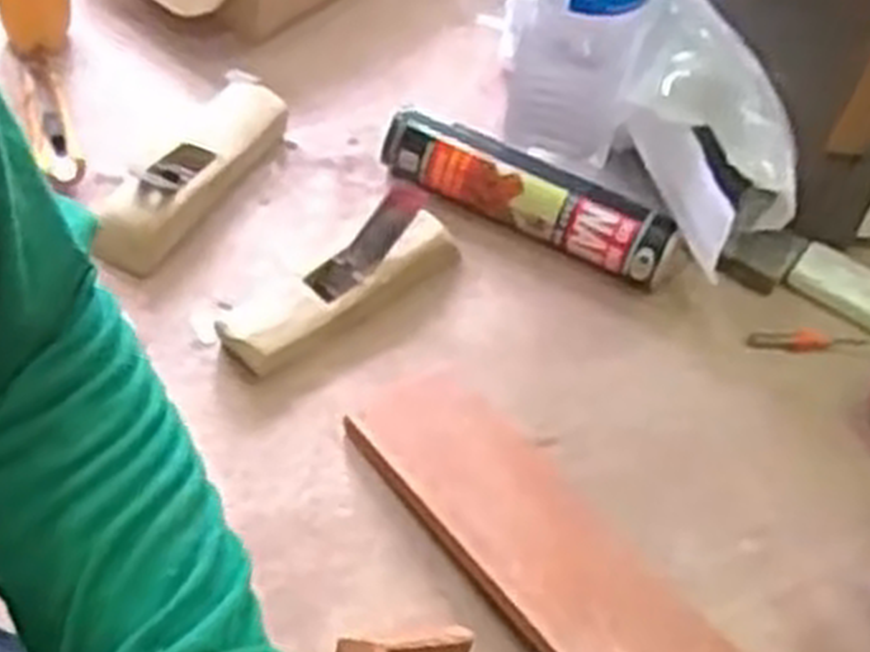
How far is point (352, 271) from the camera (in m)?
0.79
